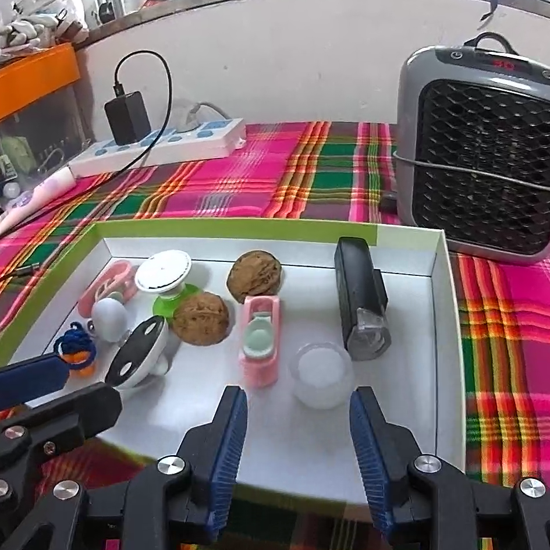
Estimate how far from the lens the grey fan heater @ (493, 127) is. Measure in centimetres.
Estimated at 15.3 cm.

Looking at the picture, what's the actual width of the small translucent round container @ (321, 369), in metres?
Around 0.027 m across.

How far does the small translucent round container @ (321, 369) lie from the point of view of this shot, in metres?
Looks like 0.161 m.

